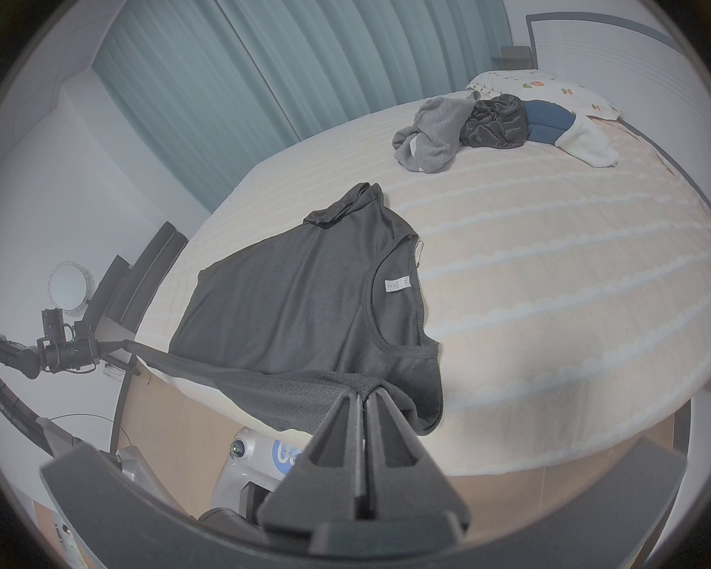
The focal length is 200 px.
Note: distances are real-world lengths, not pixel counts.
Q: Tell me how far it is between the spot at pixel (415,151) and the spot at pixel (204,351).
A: About 23.5 in.
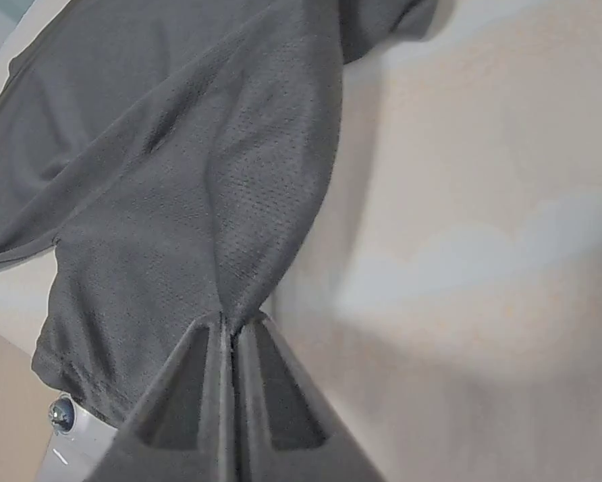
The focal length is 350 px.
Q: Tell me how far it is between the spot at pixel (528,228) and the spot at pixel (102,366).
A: About 6.0 in.
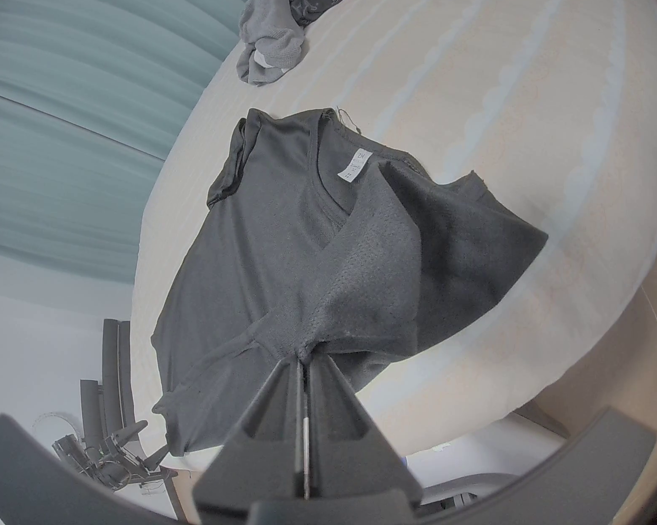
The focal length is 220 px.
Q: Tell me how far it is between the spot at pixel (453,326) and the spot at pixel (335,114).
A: About 8.7 in.
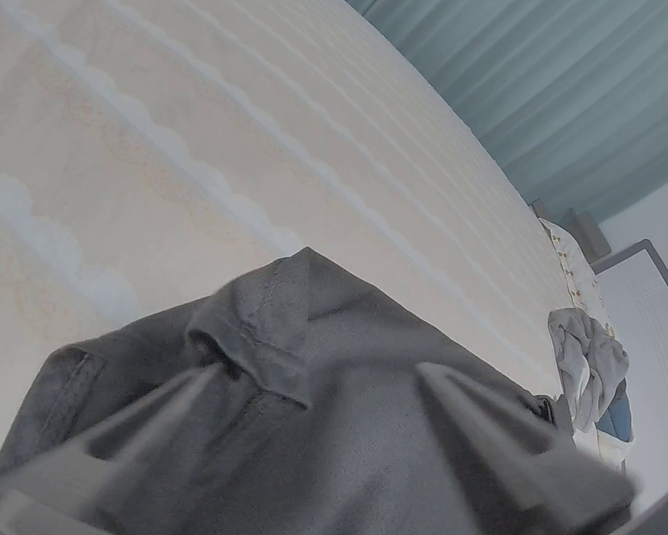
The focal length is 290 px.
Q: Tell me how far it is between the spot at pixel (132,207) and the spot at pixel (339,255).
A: About 4.6 in.
